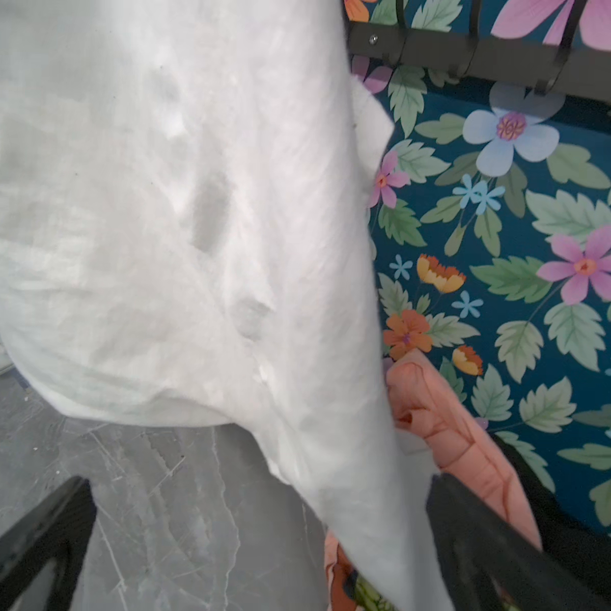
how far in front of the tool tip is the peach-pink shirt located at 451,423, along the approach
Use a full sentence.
In the gripper's forward direction, the gap from the tips to the peach-pink shirt located at 451,423 measures 19 centimetres.
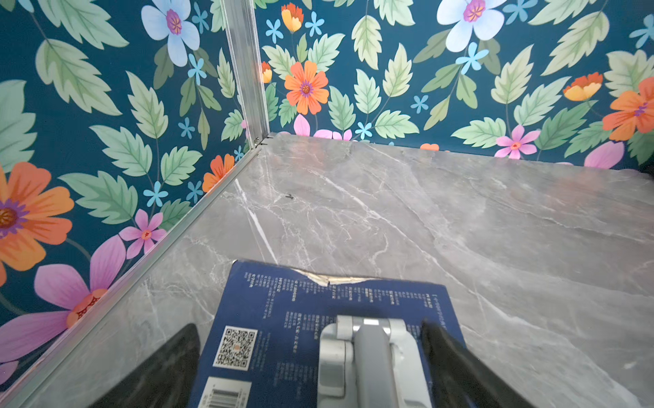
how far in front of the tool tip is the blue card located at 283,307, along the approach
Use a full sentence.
In the gripper's forward direction, the gap from the tips to the blue card located at 283,307 measures 7 centimetres.
